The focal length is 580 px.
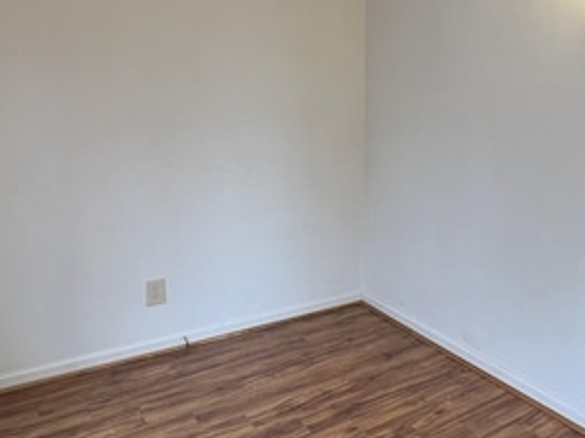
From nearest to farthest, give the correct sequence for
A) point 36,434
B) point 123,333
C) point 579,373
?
point 579,373 → point 36,434 → point 123,333

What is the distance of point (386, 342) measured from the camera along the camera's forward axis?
3.53 metres

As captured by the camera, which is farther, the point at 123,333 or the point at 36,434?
the point at 123,333

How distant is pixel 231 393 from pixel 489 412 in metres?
1.25

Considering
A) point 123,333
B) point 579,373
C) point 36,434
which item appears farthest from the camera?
point 123,333

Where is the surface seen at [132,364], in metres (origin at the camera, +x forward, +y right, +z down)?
(3.53, -0.77, 0.73)

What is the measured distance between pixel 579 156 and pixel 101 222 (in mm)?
2420

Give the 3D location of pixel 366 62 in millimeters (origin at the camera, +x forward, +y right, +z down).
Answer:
(3804, 509, -1053)

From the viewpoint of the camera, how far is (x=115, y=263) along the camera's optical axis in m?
3.45

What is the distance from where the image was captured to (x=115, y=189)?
3370 millimetres

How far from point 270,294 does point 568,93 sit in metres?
2.27

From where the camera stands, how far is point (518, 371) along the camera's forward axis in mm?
2848

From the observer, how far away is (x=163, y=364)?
3.50m

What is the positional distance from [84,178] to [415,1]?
2009mm

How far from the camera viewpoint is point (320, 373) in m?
3.24

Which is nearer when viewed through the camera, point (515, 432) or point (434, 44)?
point (515, 432)

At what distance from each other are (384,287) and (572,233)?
1.67 metres

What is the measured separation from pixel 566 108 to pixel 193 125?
6.73 feet

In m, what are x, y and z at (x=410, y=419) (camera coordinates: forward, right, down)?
(2.75, 0.57, 0.90)

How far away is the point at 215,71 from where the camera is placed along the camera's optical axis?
3.44 m

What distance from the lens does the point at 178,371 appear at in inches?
134

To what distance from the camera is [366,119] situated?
3880 mm

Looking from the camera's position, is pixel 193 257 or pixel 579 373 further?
pixel 193 257
